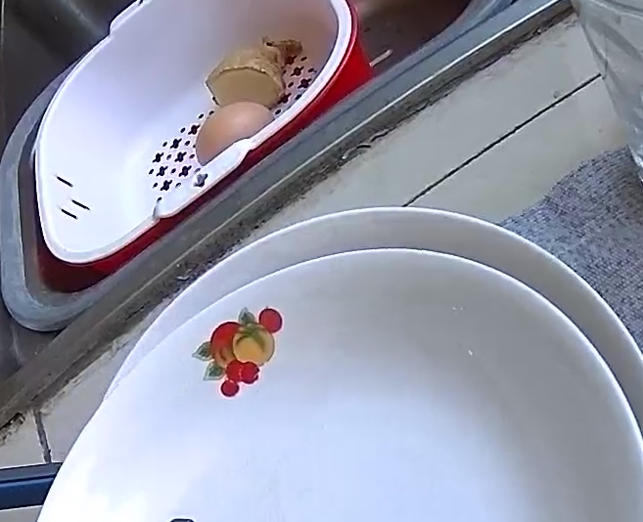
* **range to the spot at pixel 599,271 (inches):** 8
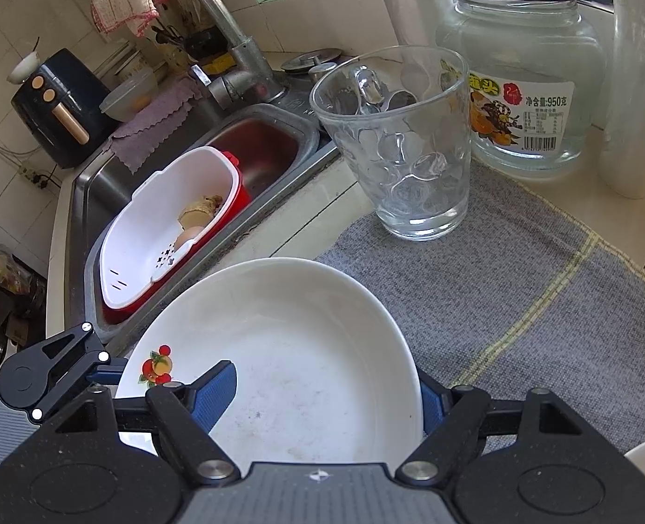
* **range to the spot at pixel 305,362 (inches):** 6
